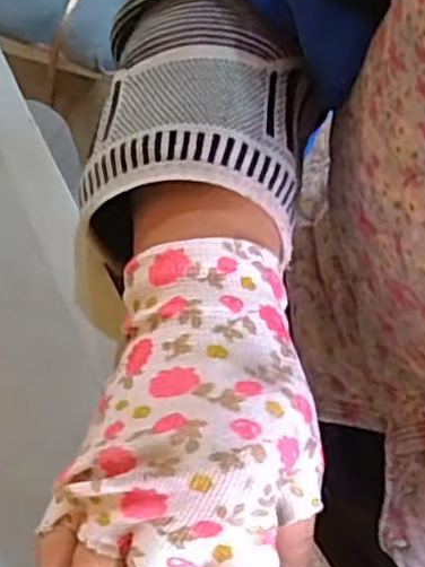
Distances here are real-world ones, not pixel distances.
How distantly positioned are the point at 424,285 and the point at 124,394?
117mm

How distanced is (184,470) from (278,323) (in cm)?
6.8

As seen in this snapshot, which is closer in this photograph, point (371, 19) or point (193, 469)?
point (193, 469)

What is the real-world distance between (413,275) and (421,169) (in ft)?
0.14

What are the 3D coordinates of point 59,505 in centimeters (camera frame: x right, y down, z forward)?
(-5.1, 7.4, 22.7)

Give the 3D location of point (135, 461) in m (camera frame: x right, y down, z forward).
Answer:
(-0.024, 0.056, 0.217)

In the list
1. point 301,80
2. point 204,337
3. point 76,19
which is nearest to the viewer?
point 204,337

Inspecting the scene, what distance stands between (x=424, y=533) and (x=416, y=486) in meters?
0.03

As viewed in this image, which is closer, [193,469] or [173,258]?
[193,469]

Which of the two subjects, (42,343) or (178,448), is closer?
(178,448)

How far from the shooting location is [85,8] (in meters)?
0.75

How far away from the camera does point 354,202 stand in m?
0.30

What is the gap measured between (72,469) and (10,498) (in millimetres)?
50

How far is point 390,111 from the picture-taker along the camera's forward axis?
255mm

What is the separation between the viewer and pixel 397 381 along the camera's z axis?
0.33 metres

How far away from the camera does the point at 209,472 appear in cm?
20.7

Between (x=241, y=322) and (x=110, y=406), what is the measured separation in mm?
54

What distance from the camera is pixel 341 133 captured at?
0.32 m

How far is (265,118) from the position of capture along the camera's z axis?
0.29 meters

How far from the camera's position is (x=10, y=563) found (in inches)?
9.91

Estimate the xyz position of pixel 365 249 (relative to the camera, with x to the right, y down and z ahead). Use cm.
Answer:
(6.3, -1.3, 30.0)

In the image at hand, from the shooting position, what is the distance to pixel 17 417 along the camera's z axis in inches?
11.11

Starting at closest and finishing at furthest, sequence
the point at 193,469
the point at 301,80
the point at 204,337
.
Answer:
the point at 193,469 < the point at 204,337 < the point at 301,80
